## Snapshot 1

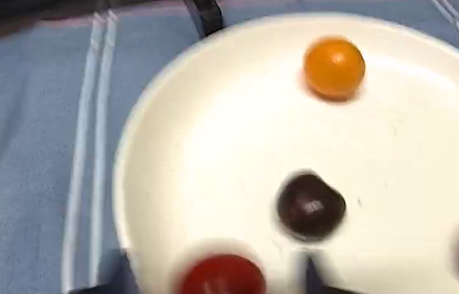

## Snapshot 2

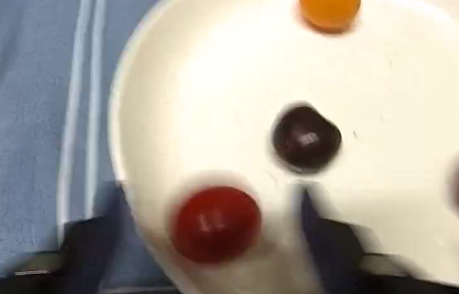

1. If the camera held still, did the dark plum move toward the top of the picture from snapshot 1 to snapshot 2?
yes
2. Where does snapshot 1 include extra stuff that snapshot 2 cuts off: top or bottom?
top
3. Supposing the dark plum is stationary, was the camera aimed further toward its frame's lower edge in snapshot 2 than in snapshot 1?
yes
